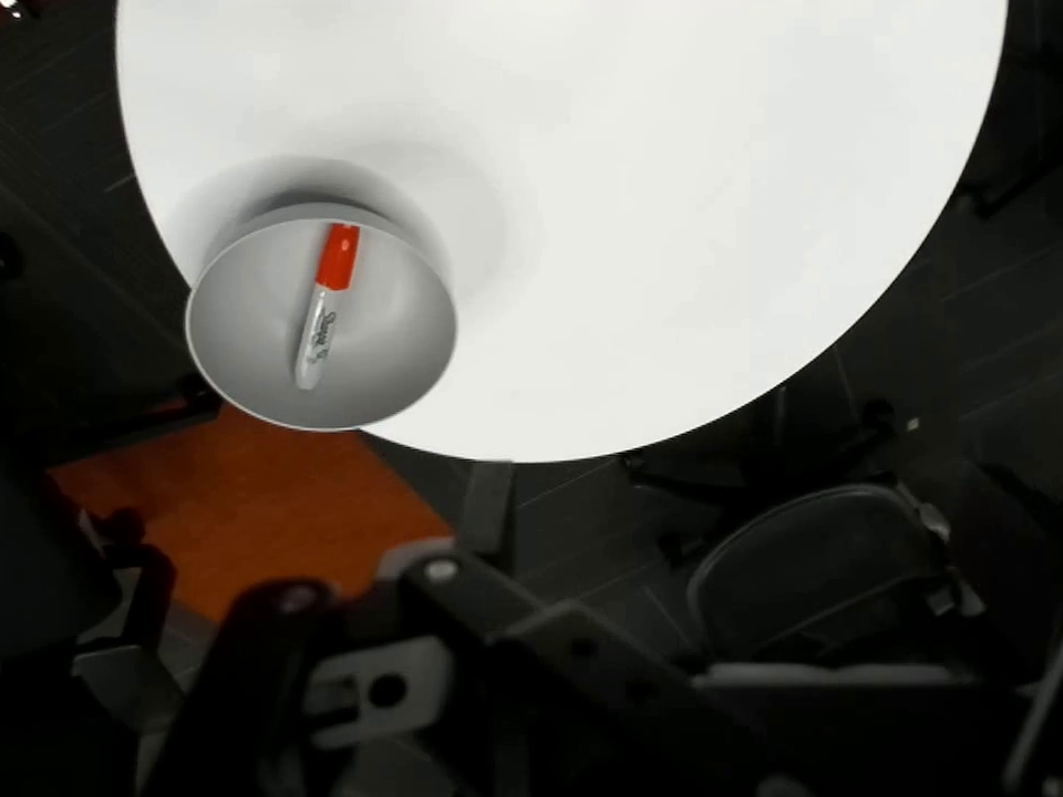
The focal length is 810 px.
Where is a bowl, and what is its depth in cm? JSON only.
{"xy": [383, 375], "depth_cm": 59.5}
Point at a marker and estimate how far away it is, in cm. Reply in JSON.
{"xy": [326, 306], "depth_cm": 55.9}
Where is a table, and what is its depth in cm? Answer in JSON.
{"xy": [694, 245], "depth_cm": 63.0}
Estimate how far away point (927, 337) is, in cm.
181.2
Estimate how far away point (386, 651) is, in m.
0.112
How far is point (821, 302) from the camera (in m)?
0.699
